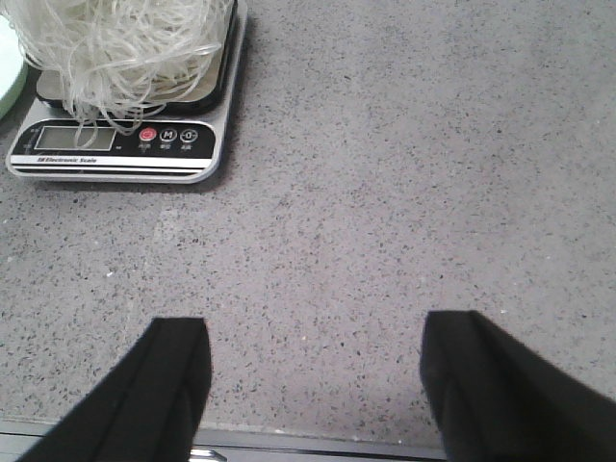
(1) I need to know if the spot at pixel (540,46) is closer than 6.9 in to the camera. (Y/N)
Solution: N.
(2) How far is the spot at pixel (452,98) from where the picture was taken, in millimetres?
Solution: 374 mm.
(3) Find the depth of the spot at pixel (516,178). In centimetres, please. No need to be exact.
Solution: 33 cm.
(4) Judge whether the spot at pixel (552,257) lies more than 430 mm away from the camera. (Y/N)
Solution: N.
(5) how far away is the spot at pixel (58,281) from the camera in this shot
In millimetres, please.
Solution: 300 mm.
